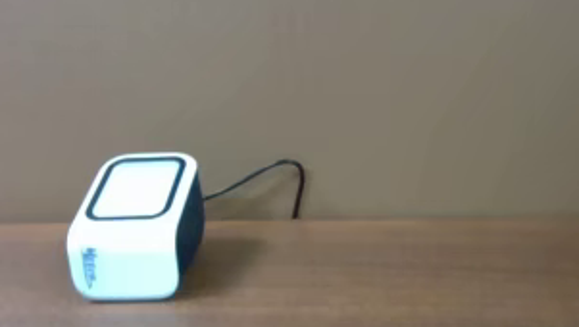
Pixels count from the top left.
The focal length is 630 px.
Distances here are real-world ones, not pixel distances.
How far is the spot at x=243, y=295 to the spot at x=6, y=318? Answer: Estimated: 187 mm.
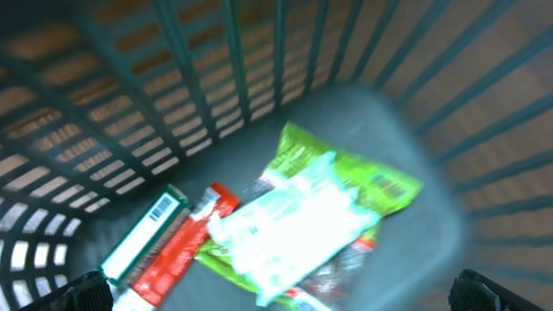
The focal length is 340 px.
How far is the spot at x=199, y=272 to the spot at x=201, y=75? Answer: Estimated: 189 mm.
